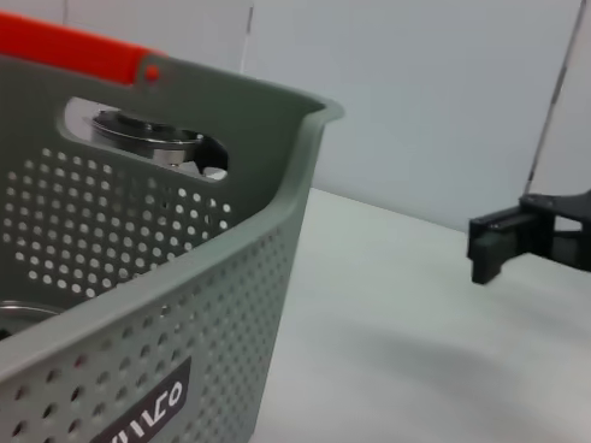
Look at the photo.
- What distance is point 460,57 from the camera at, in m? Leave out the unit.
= 0.846
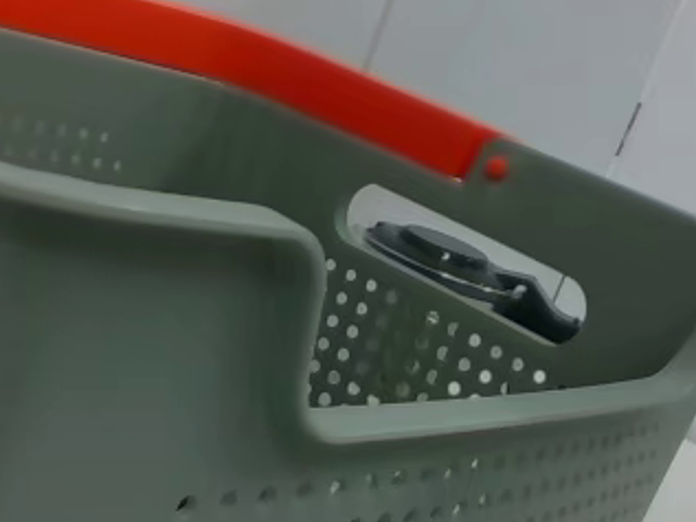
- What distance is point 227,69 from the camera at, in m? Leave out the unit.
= 0.536
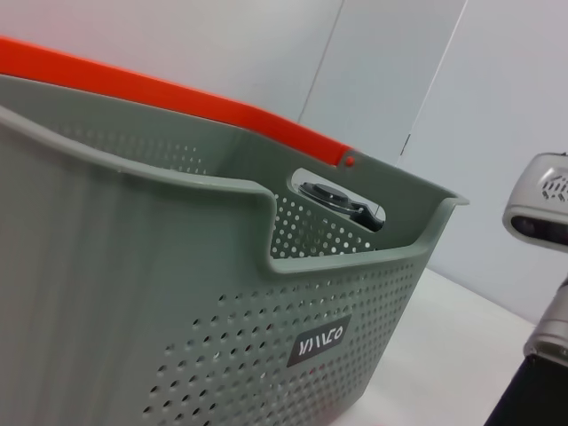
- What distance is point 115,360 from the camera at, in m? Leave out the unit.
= 0.198
